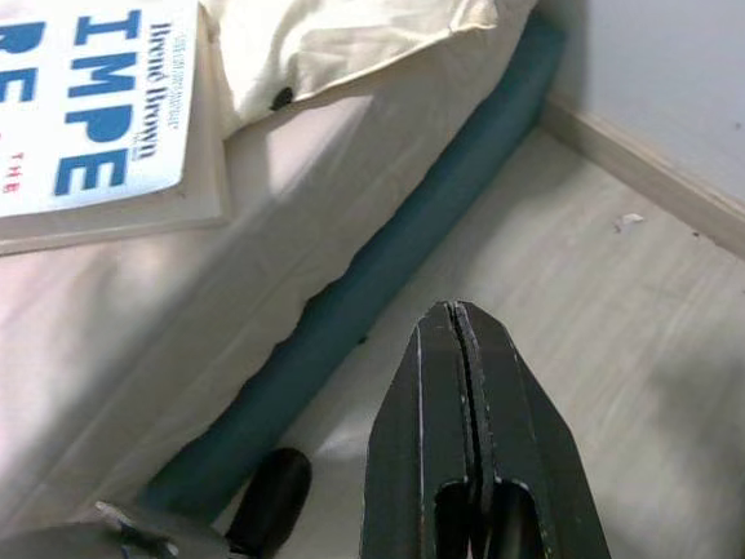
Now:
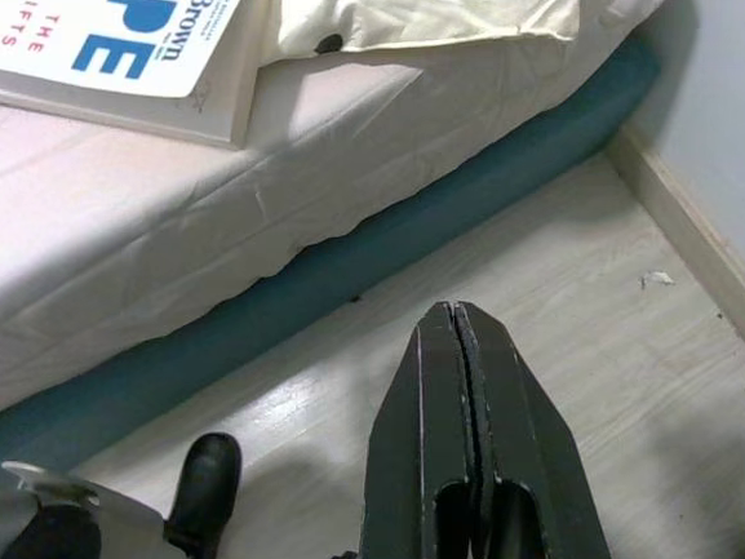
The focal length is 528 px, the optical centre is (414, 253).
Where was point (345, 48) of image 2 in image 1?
[297, 97]
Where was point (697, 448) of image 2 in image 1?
[723, 359]
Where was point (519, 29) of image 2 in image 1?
[450, 29]
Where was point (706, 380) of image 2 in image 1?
[707, 295]
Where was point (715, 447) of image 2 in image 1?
[738, 352]
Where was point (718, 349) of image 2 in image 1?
[706, 264]
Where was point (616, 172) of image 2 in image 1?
[557, 139]
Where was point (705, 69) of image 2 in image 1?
[605, 21]
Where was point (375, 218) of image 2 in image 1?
[364, 251]
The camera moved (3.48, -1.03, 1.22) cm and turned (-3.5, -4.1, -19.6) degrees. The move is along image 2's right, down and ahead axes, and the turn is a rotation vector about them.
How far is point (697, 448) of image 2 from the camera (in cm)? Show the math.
In image 1: (723, 359)
Lens distortion: small
Corrected for the turn = (723, 359) rotated by (3.5, 4.1, 19.6) degrees = (719, 436)
Parallax in x = 719 - 697 = 22 px
Pixels from centre = 719 - 414 = 305 px
Depth = (focal length · move right - pixels from centre · move ahead) / parallax = (528 · 3.48 - 305 · 1.22) / 22 = (1837.44 - 372.1) / 22 = 1465.34 / 22 = 66.6 cm
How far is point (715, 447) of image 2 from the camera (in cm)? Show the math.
In image 1: (738, 352)
Lens distortion: small
Corrected for the turn = (738, 352) rotated by (3.5, 4.1, 19.6) degrees = (737, 435)
Parallax in x = 737 - 715 = 22 px
Pixels from centre = 737 - 414 = 323 px
Depth = (focal length · move right - pixels from centre · move ahead) / parallax = (528 · 3.48 - 323 · 1.22) / 22 = (1837.44 - 394.06) / 22 = 1443.38 / 22 = 65.6 cm
